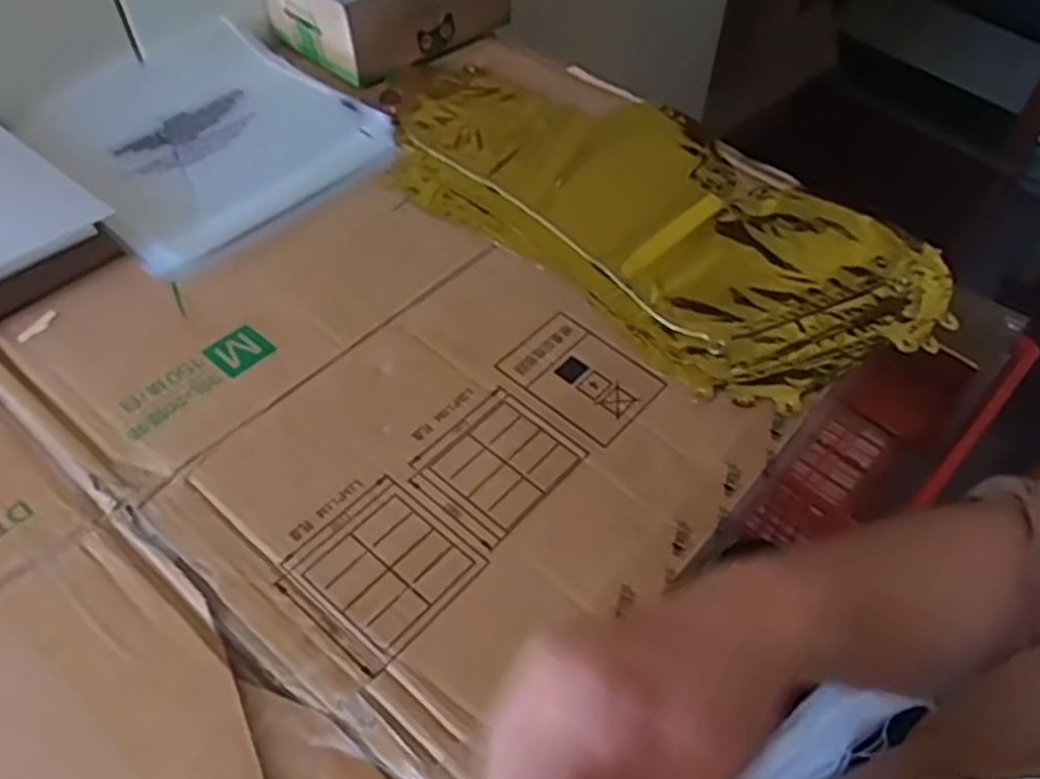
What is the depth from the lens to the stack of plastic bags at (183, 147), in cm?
61.3
